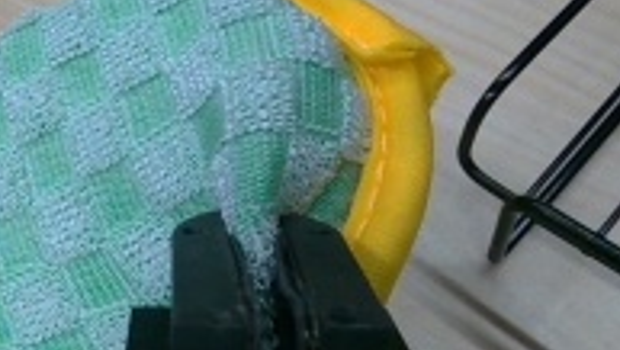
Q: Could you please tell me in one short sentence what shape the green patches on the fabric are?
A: The green patches are roughly square.
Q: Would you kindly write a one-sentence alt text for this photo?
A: A dark gripper pinches a fold of green and pale grey fabric with a yellow border.
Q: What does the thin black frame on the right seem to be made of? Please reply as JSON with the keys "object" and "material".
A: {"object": "thin black frame", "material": "metal wire"}
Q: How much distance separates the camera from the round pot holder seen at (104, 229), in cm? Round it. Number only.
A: 12
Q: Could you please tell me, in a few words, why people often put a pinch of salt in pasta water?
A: To season the pasta.
